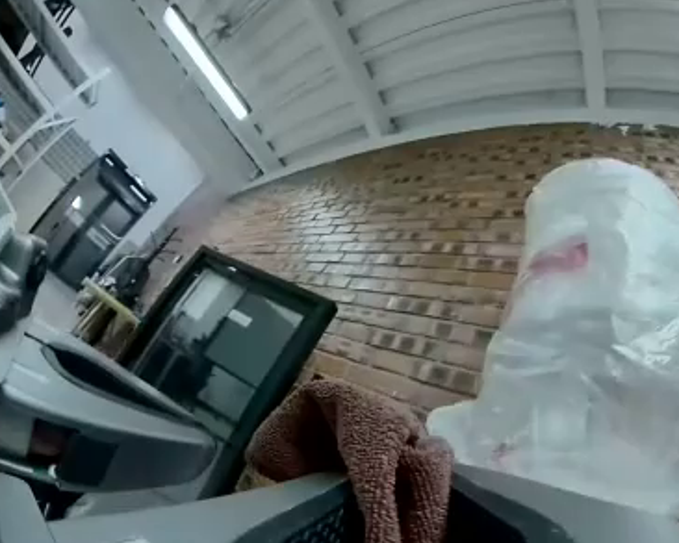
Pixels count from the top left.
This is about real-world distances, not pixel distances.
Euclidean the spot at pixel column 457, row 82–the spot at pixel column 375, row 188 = 106cm.
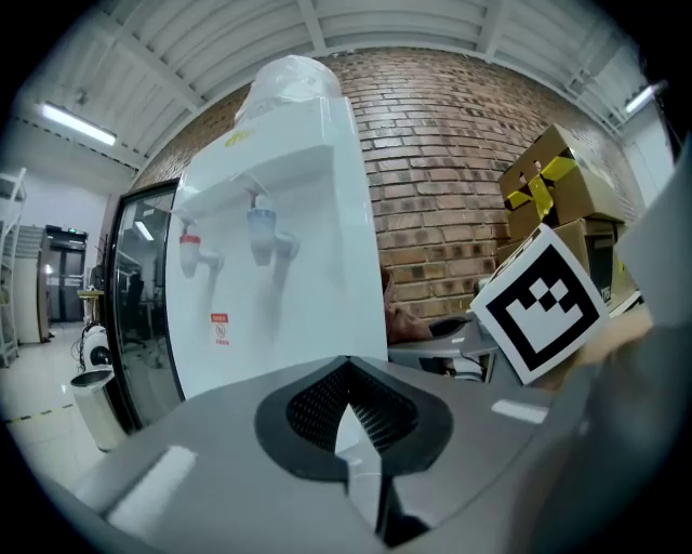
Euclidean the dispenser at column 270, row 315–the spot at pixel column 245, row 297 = 4cm.
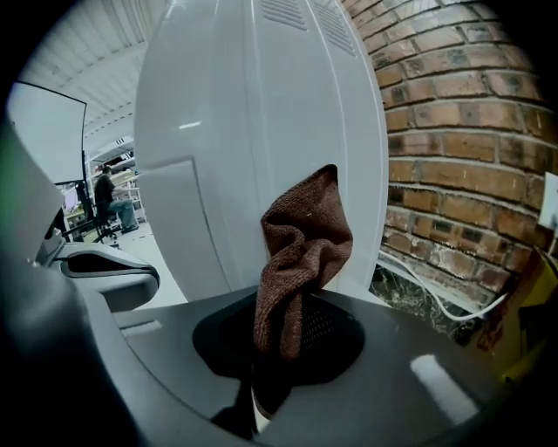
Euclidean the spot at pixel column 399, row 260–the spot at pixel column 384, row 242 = 7cm.
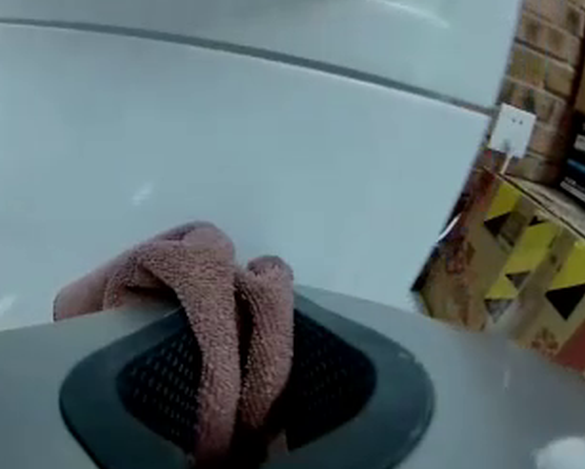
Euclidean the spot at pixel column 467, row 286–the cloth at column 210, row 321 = 53cm.
